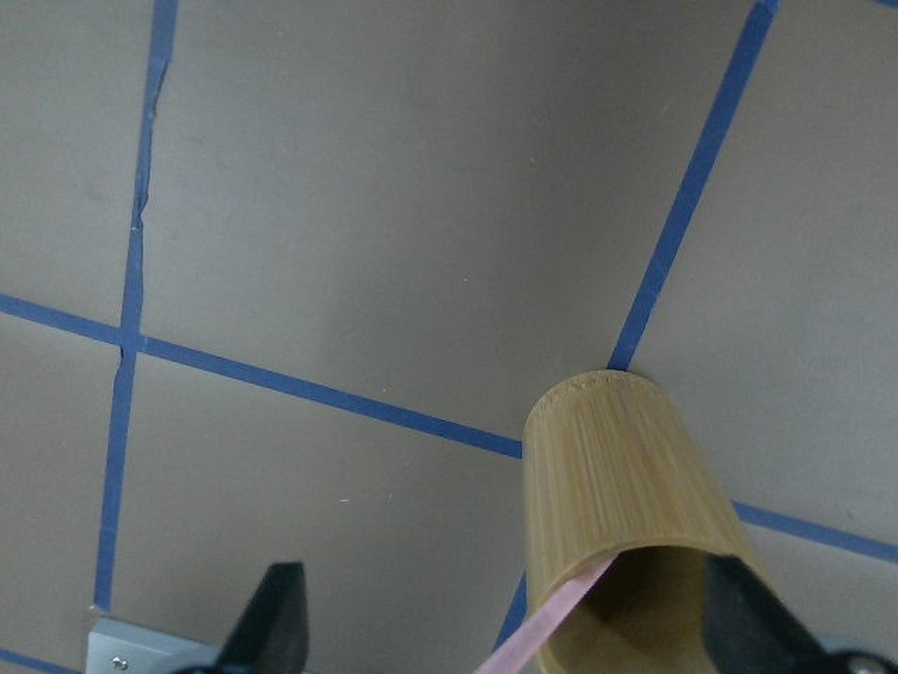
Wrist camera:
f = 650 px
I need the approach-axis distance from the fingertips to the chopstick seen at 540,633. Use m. About 0.012 meters.
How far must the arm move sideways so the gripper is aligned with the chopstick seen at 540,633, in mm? 12 millimeters right.
